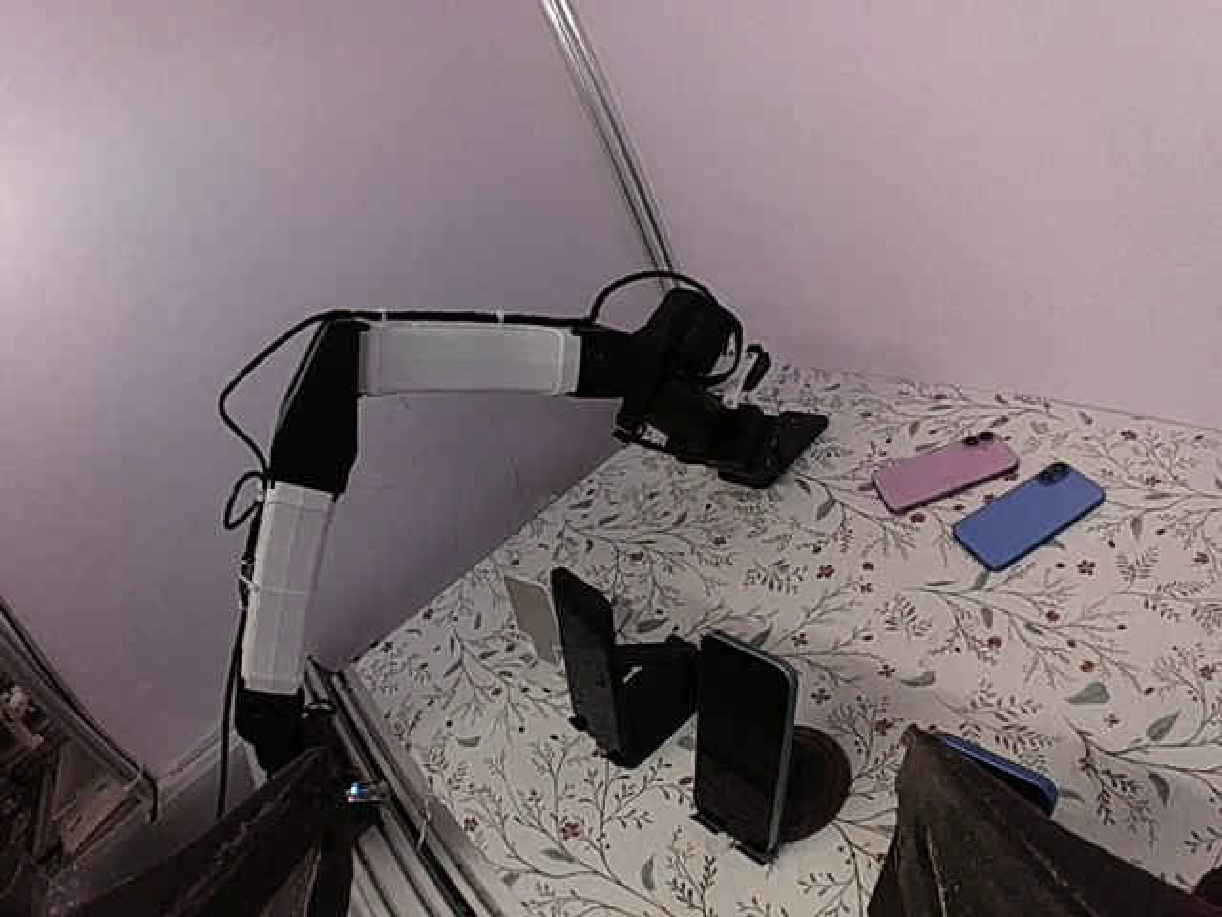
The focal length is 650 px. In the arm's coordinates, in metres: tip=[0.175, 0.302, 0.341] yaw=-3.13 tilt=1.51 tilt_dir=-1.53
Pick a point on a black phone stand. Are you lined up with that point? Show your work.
Black phone stand: pixel (655, 702)
Where the gripper would land, going straight down: below the image
Error right in the image ~ -0.095 m
Error up in the image ~ 0.285 m
Image right, in the arm's axes = (cos(yaw), sin(yaw)) = (cos(-3.13), sin(-3.13)) = (-1.000, -0.012)
Image up, in the arm's axes = (-sin(yaw), cos(yaw)) = (0.012, -1.000)
Move = error right * image right + error up * image up = -0.095 * (-1.000, -0.012) + 0.285 * (0.012, -1.000) = (0.098, -0.284) m
Target = tip + move = (0.175, 0.302) + (0.098, -0.284) = (0.273, 0.018) m
Distance to move = sqrt(0.098**2 + (-0.284)**2) = 0.300 m
Lined up (within 0.02 m)? 0.300 >= 0.02, so no
